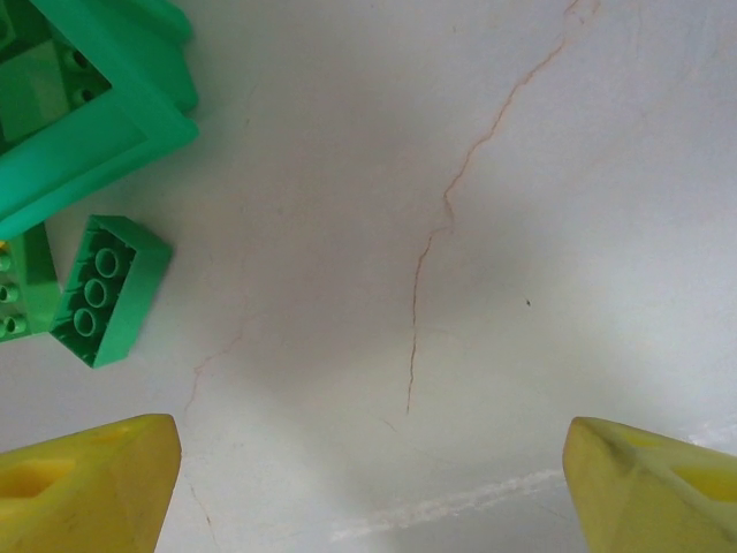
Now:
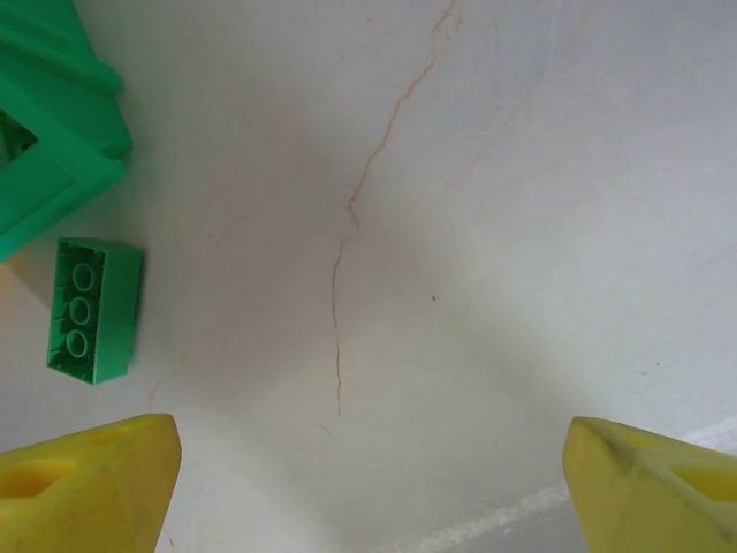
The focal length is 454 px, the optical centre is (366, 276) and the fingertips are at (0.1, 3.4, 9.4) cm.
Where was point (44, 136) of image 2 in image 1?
[118, 84]
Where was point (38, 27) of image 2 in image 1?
out of view
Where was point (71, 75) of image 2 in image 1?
[146, 17]
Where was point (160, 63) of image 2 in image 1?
[238, 13]
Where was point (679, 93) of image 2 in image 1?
out of view
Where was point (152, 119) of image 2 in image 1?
[223, 75]
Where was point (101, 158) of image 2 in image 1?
[177, 114]
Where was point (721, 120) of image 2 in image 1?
out of view
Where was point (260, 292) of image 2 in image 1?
[332, 277]
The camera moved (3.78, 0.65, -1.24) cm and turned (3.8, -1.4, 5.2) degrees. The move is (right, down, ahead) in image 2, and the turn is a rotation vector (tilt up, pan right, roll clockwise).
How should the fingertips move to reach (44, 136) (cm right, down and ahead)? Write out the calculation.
Match in image 1: (118, 84)
Lens distortion: small
Corrected for the turn = (118, 84) rotated by (-3.8, 1.4, -5.2) degrees = (123, 142)
Parallax in x = 123 - 44 = 79 px
Pixels from centre = 123 - 366 = -243 px
Depth = (focal length × move right - pixels from centre × move ahead) / parallax = (454 × 3.78 - (-243) × (-1.24)) / 79 = (1716.12 - 301.32) / 79 = 1414.8 / 79 = 17.9 cm
Right of the camera = (x - centre x) × depth / focal length = (44 - 366) × 17.9 / 454 = -12.7 cm
Down from the camera = (y - centre y) × depth / focal length = (136 - 276) × 17.9 / 454 = -5.5 cm
Offset = (right, down, depth) - fingertips = (-12.7, -5.5, 17.9) - (0.1, 3.4, 9.4) = (-12.8, -8.9, 8.5) cm
Between the fingers? no
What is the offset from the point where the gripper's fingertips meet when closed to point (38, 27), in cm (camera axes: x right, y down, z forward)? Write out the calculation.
Match in image 1: out of view, so can't triangulate
Depth by eye ≈ 18.0 cm
Right of the camera ≈ -13.1 cm
Down from the camera ≈ -10.0 cm
Offset = (right, down, depth) - fingertips = (-13.1, -10.0, 18.0) - (0.1, 3.4, 9.4) = (-13.2, -13.4, 8.6) cm
Between the fingers? no
